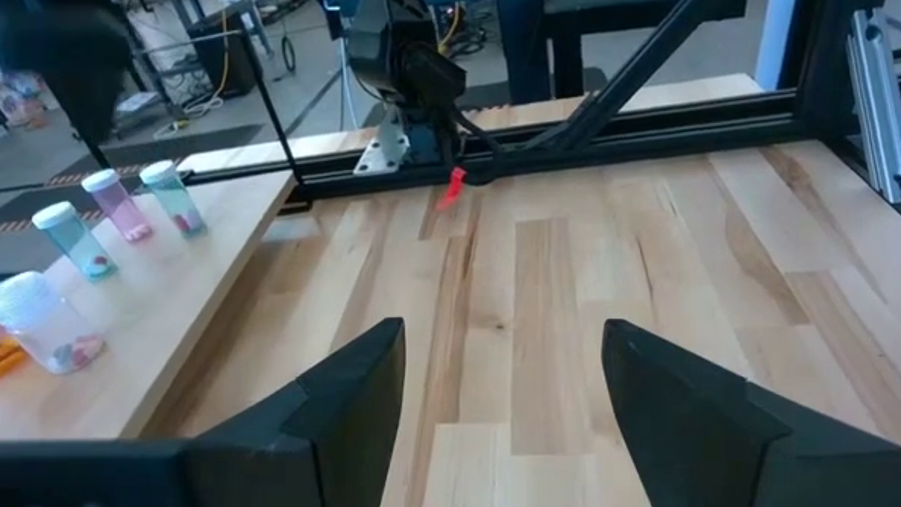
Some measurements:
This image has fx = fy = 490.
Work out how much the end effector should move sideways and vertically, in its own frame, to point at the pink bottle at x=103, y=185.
left 31.0 cm, down 3.0 cm

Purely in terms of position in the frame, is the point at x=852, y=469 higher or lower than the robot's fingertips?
lower

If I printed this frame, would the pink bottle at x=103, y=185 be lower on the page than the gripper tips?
no

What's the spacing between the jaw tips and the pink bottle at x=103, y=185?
43.5 cm

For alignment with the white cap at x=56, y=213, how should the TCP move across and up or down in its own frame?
left 31.8 cm, down 4.2 cm

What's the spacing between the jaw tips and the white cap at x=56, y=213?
41.3 cm

